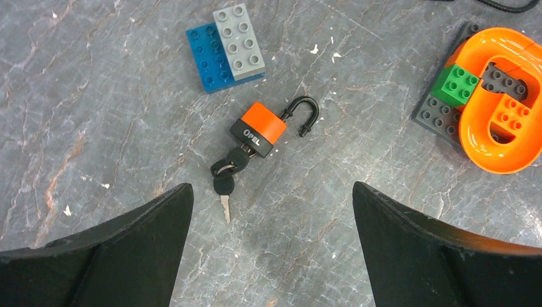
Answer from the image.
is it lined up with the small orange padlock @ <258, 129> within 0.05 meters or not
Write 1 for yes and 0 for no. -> 0
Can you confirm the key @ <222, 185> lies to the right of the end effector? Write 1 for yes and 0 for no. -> 0
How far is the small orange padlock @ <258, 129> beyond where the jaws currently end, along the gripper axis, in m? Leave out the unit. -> 0.11
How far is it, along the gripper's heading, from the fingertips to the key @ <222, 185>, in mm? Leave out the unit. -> 80
